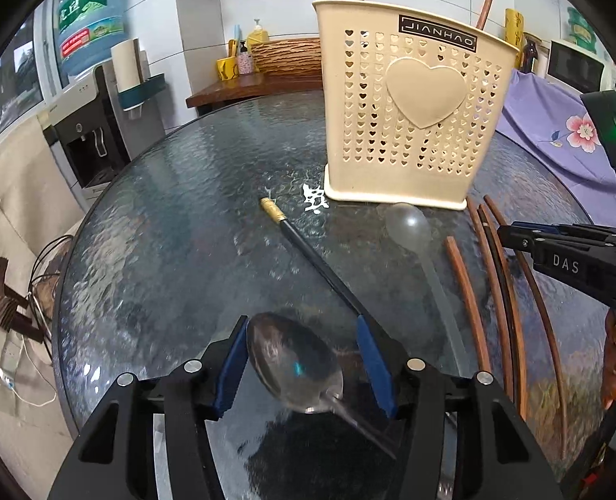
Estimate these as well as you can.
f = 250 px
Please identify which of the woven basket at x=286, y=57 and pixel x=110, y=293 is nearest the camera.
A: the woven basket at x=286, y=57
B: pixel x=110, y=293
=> B
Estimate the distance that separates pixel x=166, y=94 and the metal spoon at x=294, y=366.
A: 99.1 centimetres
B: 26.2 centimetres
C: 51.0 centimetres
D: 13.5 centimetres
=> A
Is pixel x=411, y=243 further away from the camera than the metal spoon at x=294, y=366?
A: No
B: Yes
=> B
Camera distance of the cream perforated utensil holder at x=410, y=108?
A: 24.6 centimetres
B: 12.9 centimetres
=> B
